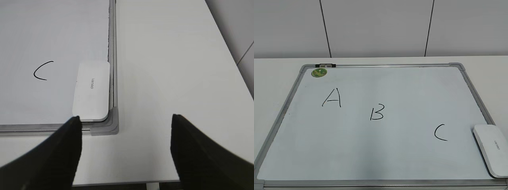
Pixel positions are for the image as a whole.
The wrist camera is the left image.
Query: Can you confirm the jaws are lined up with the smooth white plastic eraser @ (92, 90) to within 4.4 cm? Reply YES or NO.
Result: NO
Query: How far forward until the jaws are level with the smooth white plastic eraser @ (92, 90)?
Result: about 22.3 cm
